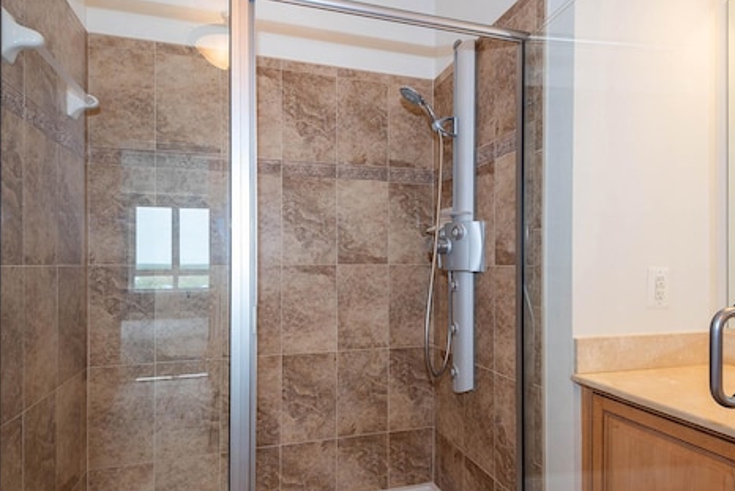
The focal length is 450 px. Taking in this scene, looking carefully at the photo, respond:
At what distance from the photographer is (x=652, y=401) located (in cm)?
105

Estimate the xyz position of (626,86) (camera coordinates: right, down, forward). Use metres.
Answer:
(0.78, -0.47, 1.34)

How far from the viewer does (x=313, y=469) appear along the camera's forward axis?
207 cm

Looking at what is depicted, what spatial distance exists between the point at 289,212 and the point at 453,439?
131 cm

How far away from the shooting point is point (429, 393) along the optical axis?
224cm

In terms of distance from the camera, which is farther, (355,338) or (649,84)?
(355,338)

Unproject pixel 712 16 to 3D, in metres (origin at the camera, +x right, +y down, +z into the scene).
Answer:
(1.04, -0.68, 1.34)

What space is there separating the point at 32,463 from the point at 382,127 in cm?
184

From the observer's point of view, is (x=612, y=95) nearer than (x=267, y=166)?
Yes

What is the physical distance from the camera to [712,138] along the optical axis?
4.45 ft

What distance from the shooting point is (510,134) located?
5.48ft

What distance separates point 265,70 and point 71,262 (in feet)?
4.05

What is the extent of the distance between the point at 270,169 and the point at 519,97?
111 centimetres

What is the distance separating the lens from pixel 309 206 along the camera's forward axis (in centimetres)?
215

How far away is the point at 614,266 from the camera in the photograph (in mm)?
1342

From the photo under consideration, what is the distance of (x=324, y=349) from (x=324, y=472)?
588 millimetres

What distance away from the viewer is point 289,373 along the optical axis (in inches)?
81.9

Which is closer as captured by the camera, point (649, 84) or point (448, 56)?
point (649, 84)

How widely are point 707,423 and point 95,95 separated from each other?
1.77 m

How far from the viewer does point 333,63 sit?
2221 mm

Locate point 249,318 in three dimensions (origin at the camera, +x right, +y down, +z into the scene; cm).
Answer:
(-33, 21, 130)
